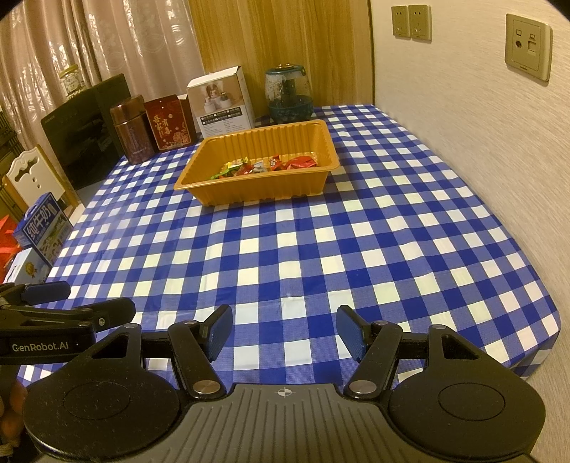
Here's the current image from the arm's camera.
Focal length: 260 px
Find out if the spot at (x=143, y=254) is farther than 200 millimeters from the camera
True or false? True
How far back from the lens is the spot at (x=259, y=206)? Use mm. Roughly 441 millimeters
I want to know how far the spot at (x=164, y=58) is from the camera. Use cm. Roughly 117.9 centimeters
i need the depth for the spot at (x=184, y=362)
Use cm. Roughly 6.6 centimeters
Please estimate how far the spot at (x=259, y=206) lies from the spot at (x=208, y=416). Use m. Roughly 0.408 meters
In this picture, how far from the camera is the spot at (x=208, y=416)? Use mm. Roughly 47 millimeters
